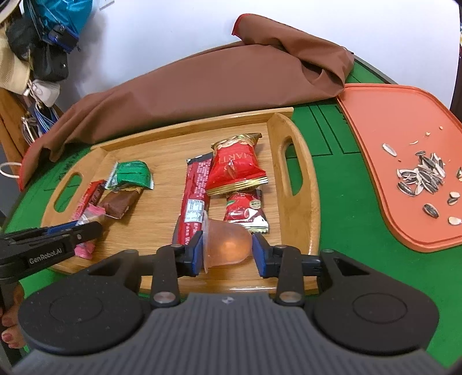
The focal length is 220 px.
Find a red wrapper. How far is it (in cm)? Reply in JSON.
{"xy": [196, 201], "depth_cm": 21.3}
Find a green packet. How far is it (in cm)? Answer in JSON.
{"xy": [127, 173], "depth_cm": 25.9}
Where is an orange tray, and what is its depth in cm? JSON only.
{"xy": [395, 115], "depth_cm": 27.2}
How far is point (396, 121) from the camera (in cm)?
26.3
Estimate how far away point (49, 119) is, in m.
0.646
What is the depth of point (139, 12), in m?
0.622
